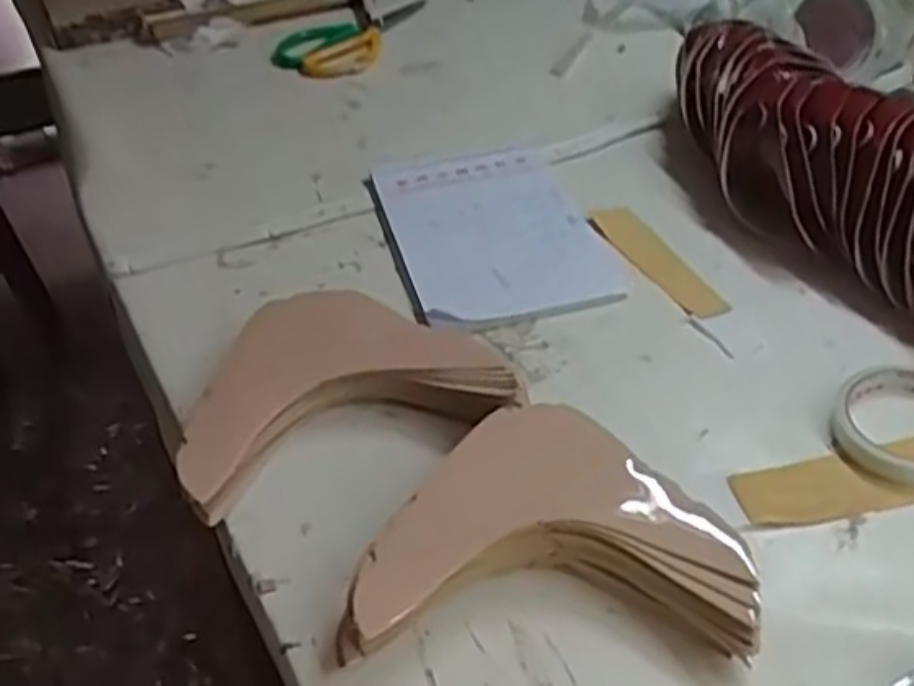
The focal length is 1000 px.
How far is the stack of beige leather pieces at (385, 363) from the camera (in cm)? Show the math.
Endpoints: (177, 479), (499, 352)
Physical span ~ 21.1 cm
Apparent span = sqrt((499 - 177)**2 + (479 - 352)**2) = 346 px
Depth = focal length * physical span / apparent span = 1000 * 21.1 / 346 = 61.0 cm
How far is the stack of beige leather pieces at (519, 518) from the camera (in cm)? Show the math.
Endpoints: (350, 583), (758, 580)
Physical span ~ 21.8 cm
Apparent span = sqrt((758 - 350)**2 + (583 - 580)**2) = 408 px
Depth = focal length * physical span / apparent span = 1000 * 21.8 / 408 = 53.4 cm
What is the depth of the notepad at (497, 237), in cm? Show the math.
Endpoints: (403, 285), (613, 250)
Physical span ~ 16.1 cm
Apparent span = sqrt((613 - 403)**2 + (285 - 250)**2) = 213 px
Depth = focal length * physical span / apparent span = 1000 * 16.1 / 213 = 75.6 cm
